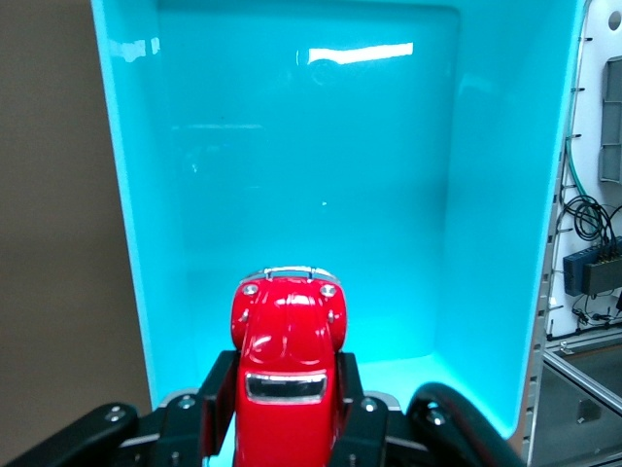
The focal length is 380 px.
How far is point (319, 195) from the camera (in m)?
0.298
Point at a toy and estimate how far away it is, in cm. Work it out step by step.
Location: (289, 341)
Edge pixels: (237, 367), (336, 367)
Span in pixels = 336 − 237 = 99 px
True span ≈ 3.4 cm
Depth = focal length × true span / span in pixels = 380 × 3.4 / 99 = 13.1 cm
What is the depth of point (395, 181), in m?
0.310
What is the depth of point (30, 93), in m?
0.239
